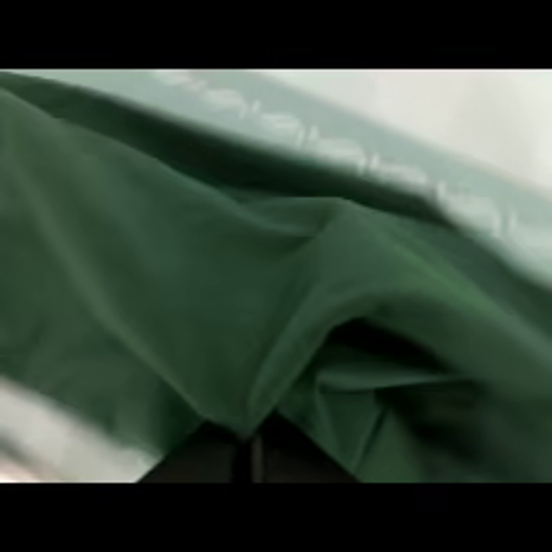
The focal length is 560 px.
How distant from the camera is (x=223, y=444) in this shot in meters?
0.153

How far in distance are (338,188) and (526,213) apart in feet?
0.278

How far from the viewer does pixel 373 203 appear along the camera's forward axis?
0.276 m

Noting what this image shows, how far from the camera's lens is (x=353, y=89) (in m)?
0.269

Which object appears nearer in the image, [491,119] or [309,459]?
[309,459]

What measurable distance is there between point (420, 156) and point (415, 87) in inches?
1.20

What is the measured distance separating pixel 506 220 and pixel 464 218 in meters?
0.018

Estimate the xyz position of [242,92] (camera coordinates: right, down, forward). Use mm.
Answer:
(2, -111, 290)

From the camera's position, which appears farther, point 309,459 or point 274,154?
point 274,154

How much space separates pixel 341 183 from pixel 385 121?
35 millimetres

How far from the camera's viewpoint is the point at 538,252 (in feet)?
0.827

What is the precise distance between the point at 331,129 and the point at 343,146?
0.034 feet

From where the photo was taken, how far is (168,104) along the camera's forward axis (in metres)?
0.308

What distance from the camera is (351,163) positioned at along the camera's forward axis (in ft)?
0.907

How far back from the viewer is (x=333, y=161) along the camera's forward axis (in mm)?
279

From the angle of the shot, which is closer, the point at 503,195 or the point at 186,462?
the point at 186,462

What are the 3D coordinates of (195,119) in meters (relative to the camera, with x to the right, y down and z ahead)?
(-0.023, -0.101, 0.303)

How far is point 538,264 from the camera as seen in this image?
253 mm

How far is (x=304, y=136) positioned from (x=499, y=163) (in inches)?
3.58

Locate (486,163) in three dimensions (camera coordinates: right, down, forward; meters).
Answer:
(0.110, -0.064, 0.252)

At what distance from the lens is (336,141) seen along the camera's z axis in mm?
277
